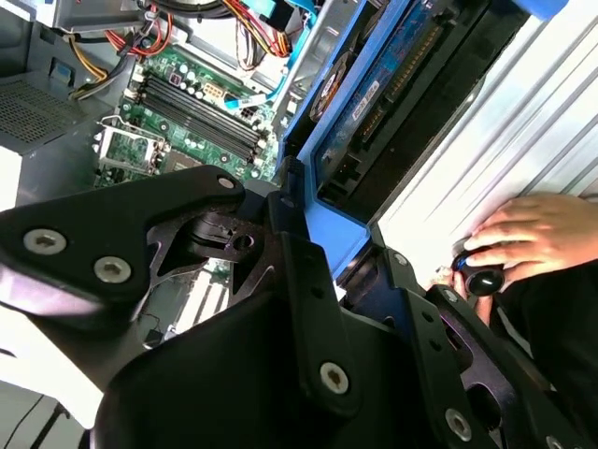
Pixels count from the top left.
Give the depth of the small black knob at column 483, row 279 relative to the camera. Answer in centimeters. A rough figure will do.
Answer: 45cm
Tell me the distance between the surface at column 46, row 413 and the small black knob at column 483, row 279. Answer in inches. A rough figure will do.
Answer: 64in
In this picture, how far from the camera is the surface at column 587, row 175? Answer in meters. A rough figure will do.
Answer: 0.43m
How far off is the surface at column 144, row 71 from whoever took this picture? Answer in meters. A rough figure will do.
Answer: 0.38m
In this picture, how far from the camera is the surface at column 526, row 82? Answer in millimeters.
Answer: 384mm
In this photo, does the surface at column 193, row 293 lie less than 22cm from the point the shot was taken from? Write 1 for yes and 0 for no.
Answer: 0
